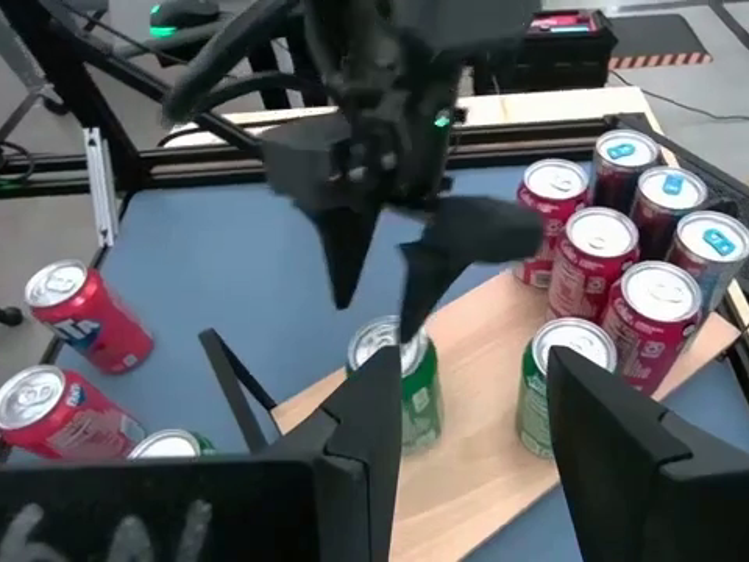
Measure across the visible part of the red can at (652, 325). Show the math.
Real span ~ 6.0 cm
Opposite edges: (609, 298), (683, 344)
Span in pixels = sqrt((683 - 609)**2 + (344 - 298)**2) = 87 px
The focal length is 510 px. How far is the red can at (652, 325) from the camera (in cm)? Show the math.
Distance = focal length * real span / span in pixels = 510 * 6.0 / 87 = 35.2 cm
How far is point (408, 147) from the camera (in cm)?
27.7
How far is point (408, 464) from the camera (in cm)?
41.9
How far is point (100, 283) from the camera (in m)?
0.483
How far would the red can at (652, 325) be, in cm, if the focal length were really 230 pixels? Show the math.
Distance = focal length * real span / span in pixels = 230 * 6.0 / 87 = 15.9 cm
